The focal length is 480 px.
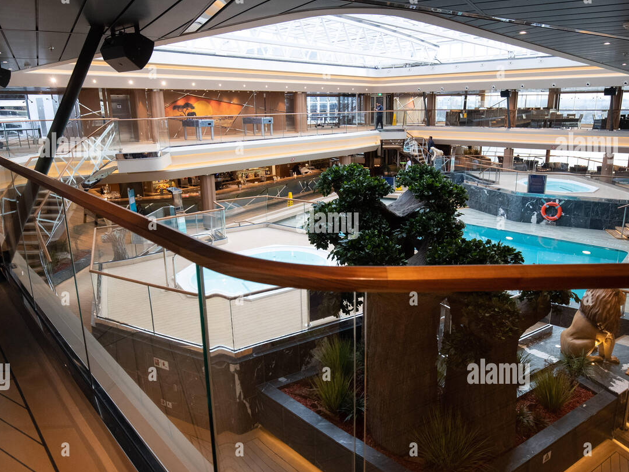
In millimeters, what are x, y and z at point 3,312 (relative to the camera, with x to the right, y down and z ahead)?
(-2043, 501, 3205)

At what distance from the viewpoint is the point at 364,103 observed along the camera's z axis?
101 feet

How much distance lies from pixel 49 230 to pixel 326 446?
2.24 m

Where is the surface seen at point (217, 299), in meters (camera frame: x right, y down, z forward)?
(-0.28, 0.18, 1.37)

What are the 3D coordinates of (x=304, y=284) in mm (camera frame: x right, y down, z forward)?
(-23, 112, 1115)

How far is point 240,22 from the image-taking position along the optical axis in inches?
227

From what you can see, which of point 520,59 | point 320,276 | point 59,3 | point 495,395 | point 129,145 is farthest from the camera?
point 520,59

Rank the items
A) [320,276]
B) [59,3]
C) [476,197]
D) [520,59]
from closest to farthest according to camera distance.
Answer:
[320,276], [59,3], [476,197], [520,59]

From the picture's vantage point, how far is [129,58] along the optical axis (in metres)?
5.02

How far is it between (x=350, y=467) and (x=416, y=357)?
491mm

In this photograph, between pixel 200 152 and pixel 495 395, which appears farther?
pixel 200 152

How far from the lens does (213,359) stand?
4.38ft

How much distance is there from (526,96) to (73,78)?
27.7 m

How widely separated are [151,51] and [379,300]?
4.93m

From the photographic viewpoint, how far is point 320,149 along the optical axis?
64.9 ft

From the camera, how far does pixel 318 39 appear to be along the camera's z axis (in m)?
22.7

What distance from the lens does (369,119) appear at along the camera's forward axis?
75.7 ft

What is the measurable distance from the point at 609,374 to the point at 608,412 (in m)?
0.12

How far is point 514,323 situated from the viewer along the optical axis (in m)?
1.51

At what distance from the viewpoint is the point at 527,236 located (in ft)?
51.7

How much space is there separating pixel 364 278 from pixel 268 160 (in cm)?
1664

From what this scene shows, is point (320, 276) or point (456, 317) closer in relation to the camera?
point (320, 276)

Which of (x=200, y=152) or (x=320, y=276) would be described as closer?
(x=320, y=276)
